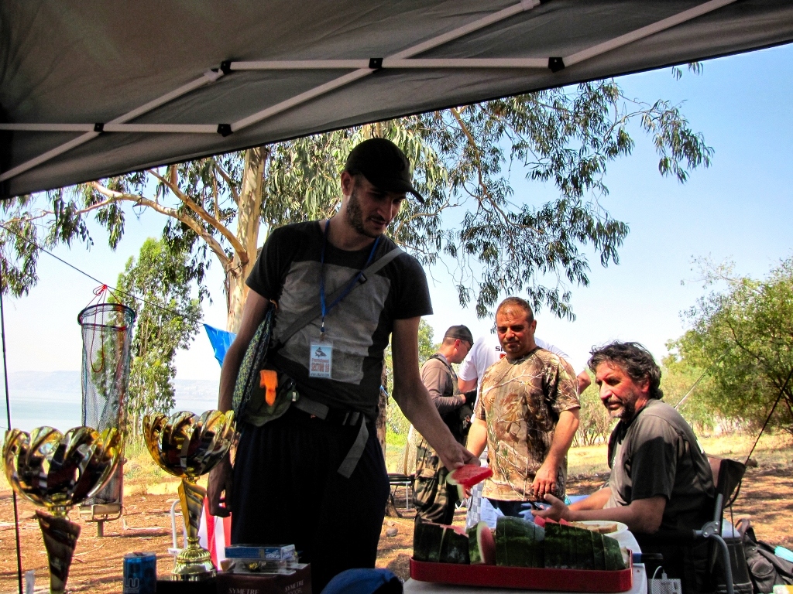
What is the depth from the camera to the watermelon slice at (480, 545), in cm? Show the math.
Edges: (480, 521), (483, 564)
True size parallel to the image plane ≈ 8.2 cm
Size in the image = √((483 - 480)² + (564 - 521)²) = 43 px
Focal length ≈ 760 px
Distance = focal length × true size / size in the image = 760 × 8.2 / 43 = 144.9 cm
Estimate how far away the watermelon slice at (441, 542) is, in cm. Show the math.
Edges: (413, 542), (468, 542)
True size parallel to the image plane ≈ 10.7 cm
Size in the image = 468 - 413 = 55 px
Distance = focal length × true size / size in the image = 760 × 10.7 / 55 = 147.9 cm
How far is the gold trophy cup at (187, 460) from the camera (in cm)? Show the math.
Edges: (187, 411), (194, 580)
True size parallel to the image plane ≈ 25.3 cm
Size in the image = √((194 - 187)² + (580 - 411)²) = 169 px
Distance = focal length × true size / size in the image = 760 × 25.3 / 169 = 113.8 cm
